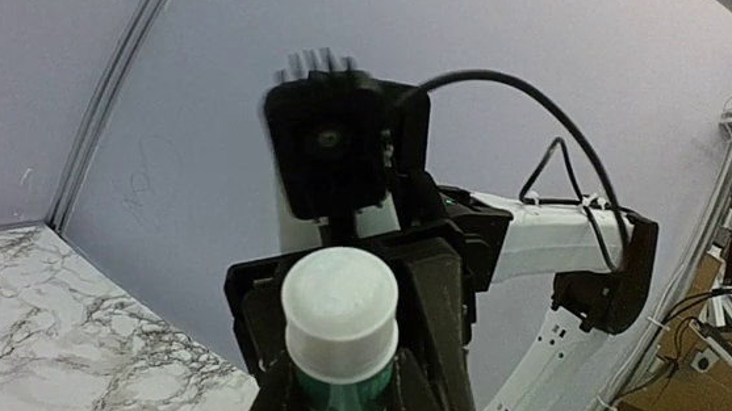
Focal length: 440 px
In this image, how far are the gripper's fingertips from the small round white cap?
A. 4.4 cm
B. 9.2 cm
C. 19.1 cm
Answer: A
